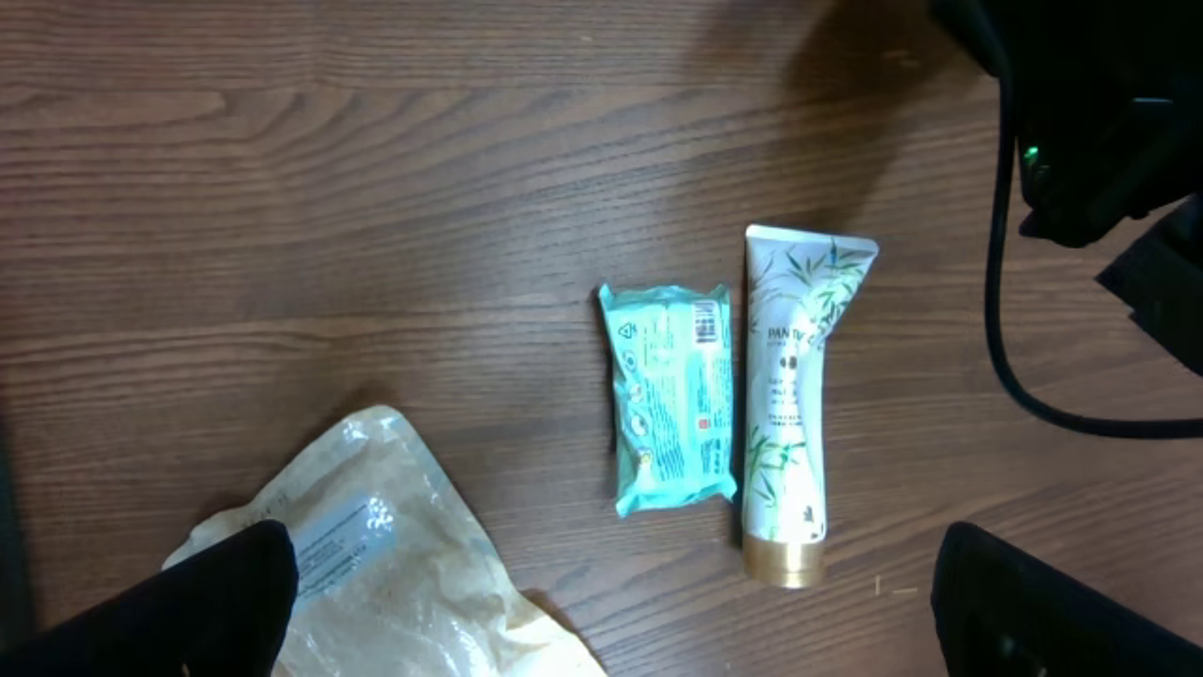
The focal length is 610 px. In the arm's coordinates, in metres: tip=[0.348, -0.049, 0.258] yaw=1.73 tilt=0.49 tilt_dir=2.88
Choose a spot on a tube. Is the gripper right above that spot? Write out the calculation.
Tube: at (809, 266)
Where the gripper would land: (506, 392)
Gap right in the picture ≈ 0.173 m
Gap up in the picture ≈ 0.076 m
Picture right, in the arm's axes = (cos(yaw), sin(yaw)) = (cos(1.73), sin(1.73)) = (-0.159, 0.987)
Picture up, in the arm's axes = (-sin(yaw), cos(yaw)) = (-0.987, -0.159)
Move = gap right × picture right + gap up × picture up = 0.173 × (-0.159, 0.987) + 0.076 × (-0.987, -0.159) = (-0.103, 0.159) m
Target = tip + move = (0.348, -0.049) + (-0.103, 0.159) = (0.245, 0.110) m
Distance to move = √((-0.103)² + 0.159²) = 0.189 m
Lined up (within 0.02 m)? 0.189 ≥ 0.02, so no
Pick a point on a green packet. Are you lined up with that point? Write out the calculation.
Green packet: at (666, 320)
Where the gripper would land: (506, 392)
Gap right in the picture ≈ 0.088 m
Gap up in the picture ≈ 0.043 m
Picture right, in the arm's axes = (cos(yaw), sin(yaw)) = (cos(1.73), sin(1.73)) = (-0.159, 0.987)
Picture up, in the arm's axes = (-sin(yaw), cos(yaw)) = (-0.987, -0.159)
Move = gap right × picture right + gap up × picture up = 0.088 × (-0.159, 0.987) + 0.043 × (-0.987, -0.159) = (-0.056, 0.080) m
Target = tip + move = (0.348, -0.049) + (-0.056, 0.080) = (0.292, 0.031) m
Distance to move = √((-0.056)² + 0.080²) = 0.098 m
Lined up (within 0.02 m)? 0.098 ≥ 0.02, so no
